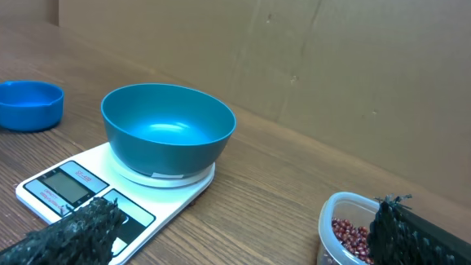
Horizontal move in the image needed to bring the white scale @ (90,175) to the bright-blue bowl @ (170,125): right.
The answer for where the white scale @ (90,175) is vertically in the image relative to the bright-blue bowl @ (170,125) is down.
